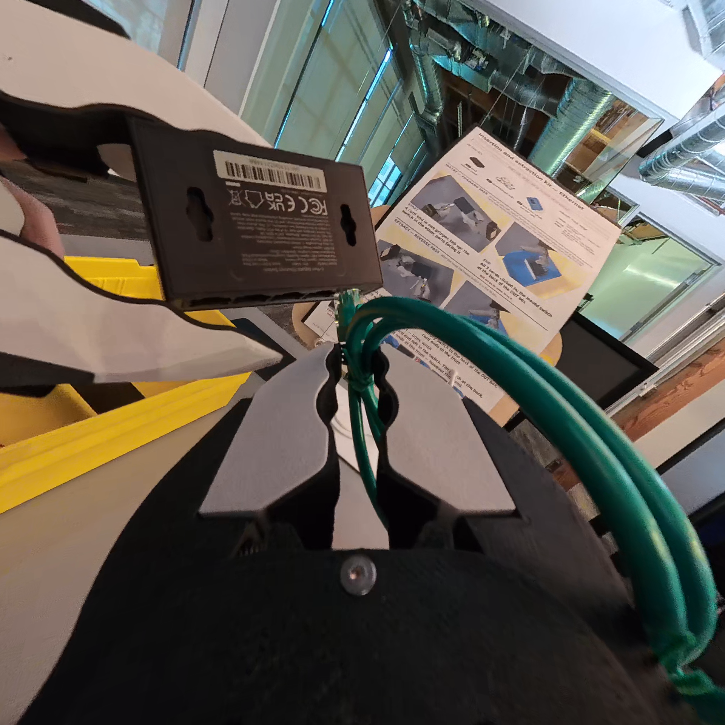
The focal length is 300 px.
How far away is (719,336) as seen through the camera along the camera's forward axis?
2.191m

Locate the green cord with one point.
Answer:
[510, 376]

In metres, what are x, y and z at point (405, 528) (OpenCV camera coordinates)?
(0.011, 0.041, 0.075)

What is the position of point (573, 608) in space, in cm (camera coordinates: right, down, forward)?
(3.4, 4.0, 4.9)

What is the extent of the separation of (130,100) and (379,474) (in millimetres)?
128

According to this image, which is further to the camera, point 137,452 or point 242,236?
point 137,452

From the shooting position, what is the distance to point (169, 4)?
7.215ft

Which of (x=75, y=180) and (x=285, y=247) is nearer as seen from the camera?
(x=285, y=247)

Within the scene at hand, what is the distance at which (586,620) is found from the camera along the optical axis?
0.158ft

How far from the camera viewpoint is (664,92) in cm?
186.2

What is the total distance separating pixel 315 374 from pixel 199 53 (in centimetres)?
368.5

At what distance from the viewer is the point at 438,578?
0.050m

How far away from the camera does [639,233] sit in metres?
4.208

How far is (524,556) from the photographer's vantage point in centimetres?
5.6

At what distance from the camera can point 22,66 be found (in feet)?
0.252

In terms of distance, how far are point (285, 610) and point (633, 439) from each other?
325.2 centimetres

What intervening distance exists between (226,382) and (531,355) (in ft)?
1.196
